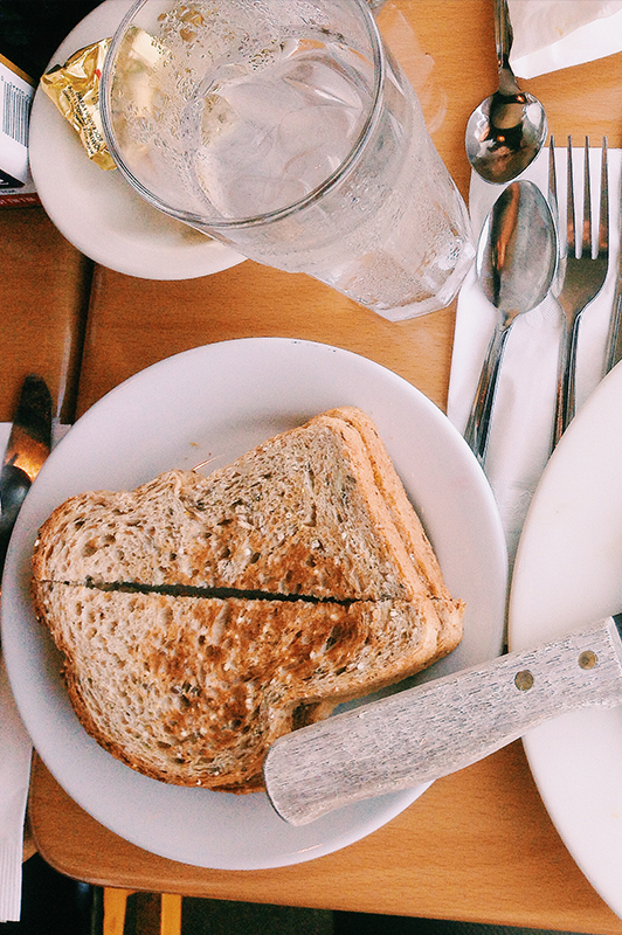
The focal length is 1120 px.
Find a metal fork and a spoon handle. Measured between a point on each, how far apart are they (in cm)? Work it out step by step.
Metal fork: pixel (576, 275), depth: about 40.7 cm
Spoon handle: pixel (485, 395), depth: about 41.1 cm
Offset in the image plane: about 5.4 cm
Depth offset = 41.1 - 40.7 = 0.4 cm
Straight-line distance = sqrt(offset in the image plane^2 + depth offset^2) = sqrt(5.4^2 + 0.4^2) = 5.4 cm
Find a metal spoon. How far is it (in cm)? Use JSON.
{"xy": [511, 283], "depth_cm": 41.2}
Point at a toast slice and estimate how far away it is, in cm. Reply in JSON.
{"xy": [240, 601], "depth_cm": 39.2}
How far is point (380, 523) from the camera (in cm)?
38.1
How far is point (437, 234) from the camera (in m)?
0.397
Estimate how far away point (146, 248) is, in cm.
39.4
